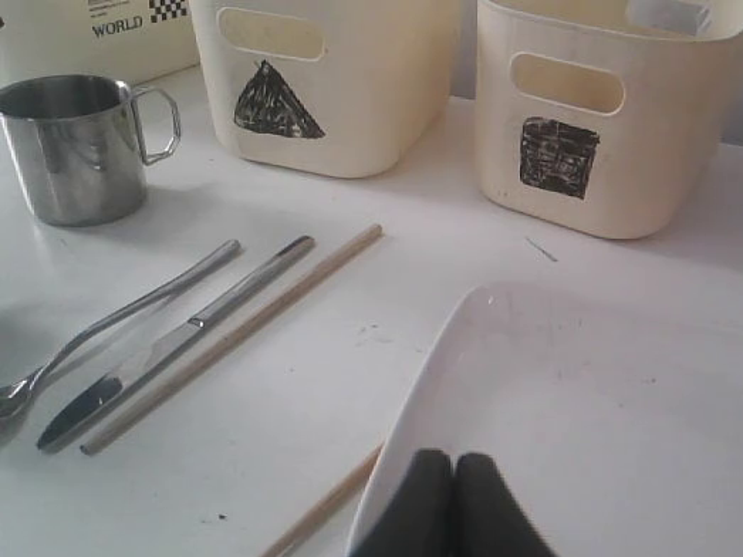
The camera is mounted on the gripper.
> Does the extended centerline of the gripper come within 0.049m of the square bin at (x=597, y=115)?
nope
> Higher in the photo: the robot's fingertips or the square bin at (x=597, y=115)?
the square bin at (x=597, y=115)
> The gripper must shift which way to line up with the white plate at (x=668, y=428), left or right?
right
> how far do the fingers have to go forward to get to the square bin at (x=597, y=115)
0.376m
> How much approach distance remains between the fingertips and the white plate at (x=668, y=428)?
0.216m
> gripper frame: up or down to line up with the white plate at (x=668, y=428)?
down
